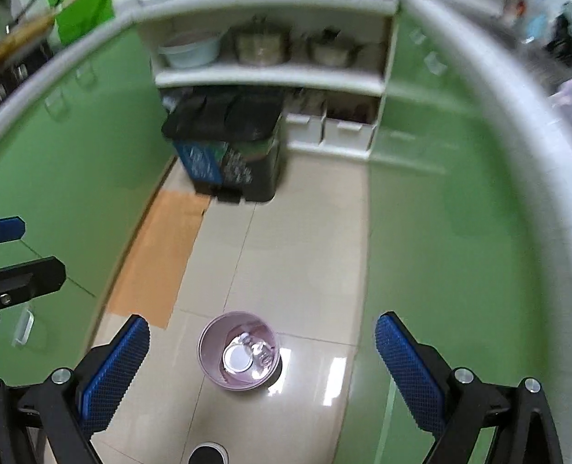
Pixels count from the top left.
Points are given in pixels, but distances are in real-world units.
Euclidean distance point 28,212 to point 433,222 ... 91.3 cm.
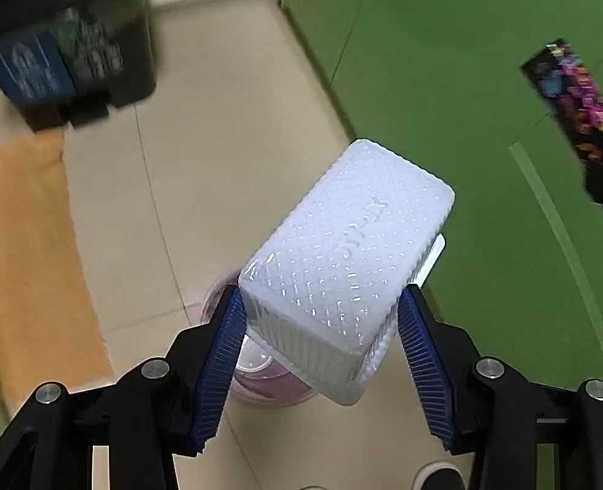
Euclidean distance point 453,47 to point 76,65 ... 69.5 cm.
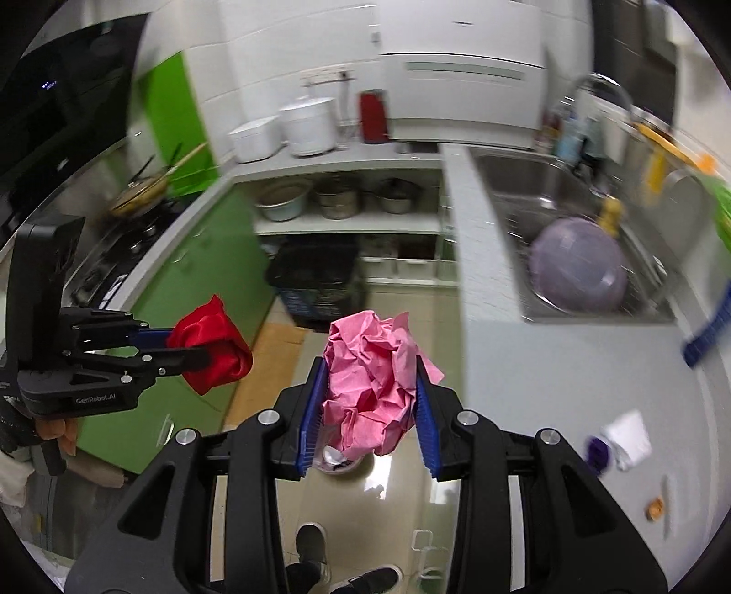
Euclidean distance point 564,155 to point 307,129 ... 100.8 cm.
